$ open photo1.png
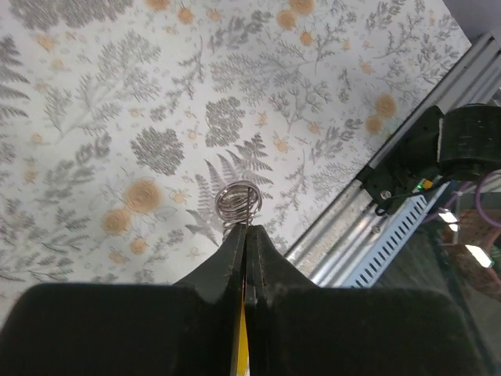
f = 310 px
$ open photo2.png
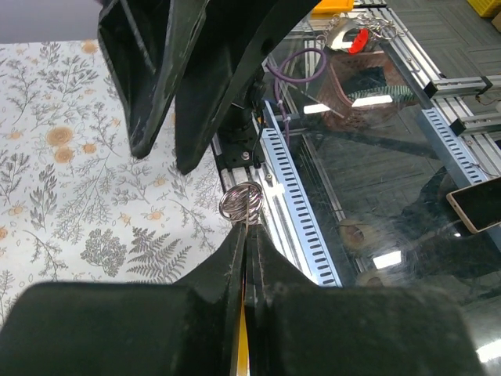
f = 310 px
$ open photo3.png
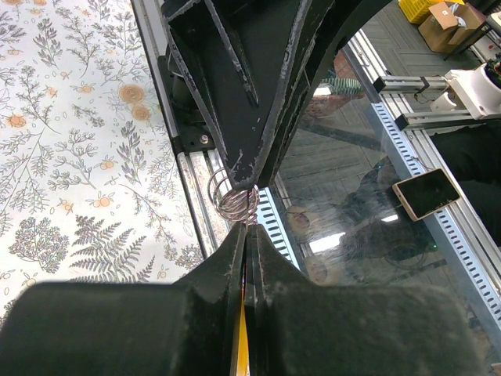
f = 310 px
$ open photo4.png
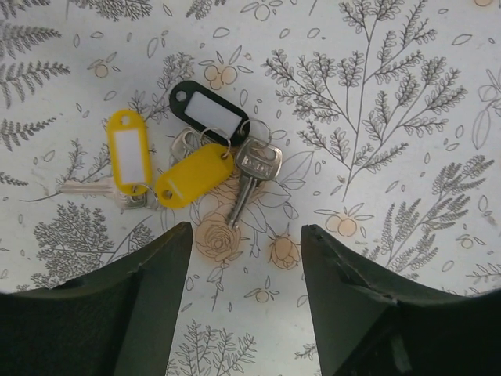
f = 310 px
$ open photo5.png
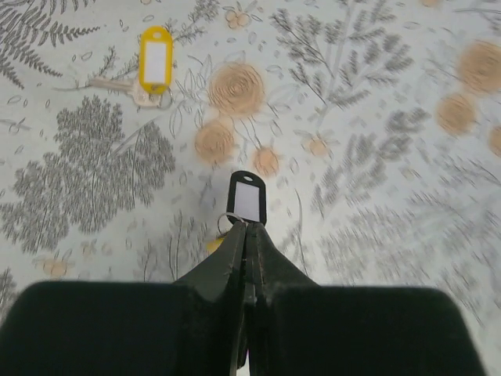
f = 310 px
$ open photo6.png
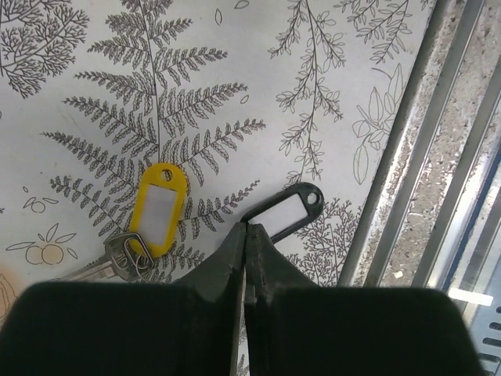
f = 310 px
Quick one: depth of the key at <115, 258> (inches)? about 5.9 in
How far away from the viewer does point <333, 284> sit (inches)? about 6.8 in
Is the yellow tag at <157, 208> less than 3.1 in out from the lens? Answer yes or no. no
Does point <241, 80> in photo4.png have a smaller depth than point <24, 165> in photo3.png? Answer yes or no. yes
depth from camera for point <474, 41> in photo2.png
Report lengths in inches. about 100.8 in
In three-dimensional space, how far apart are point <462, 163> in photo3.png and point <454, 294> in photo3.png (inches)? about 15.4 in
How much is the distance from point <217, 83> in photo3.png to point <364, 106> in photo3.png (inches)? about 25.0 in
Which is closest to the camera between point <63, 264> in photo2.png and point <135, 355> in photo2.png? point <135, 355> in photo2.png
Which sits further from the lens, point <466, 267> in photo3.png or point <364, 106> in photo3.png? point <364, 106> in photo3.png
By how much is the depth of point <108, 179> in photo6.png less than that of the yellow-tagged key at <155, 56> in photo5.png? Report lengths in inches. 2.7 in
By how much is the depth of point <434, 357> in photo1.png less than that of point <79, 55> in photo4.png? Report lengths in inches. 5.5 in
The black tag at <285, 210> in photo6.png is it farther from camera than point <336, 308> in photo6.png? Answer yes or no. yes
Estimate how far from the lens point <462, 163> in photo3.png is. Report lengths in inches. about 30.5 in
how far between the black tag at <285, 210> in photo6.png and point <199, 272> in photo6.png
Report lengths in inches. about 3.2 in
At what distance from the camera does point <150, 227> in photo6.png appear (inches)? about 5.9 in
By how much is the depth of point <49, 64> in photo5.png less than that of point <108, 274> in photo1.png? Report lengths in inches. 5.1 in
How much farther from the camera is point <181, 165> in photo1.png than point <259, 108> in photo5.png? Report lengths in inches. 6.3 in
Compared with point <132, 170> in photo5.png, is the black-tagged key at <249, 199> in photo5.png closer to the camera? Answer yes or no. yes
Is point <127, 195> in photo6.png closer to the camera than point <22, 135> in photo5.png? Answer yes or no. yes
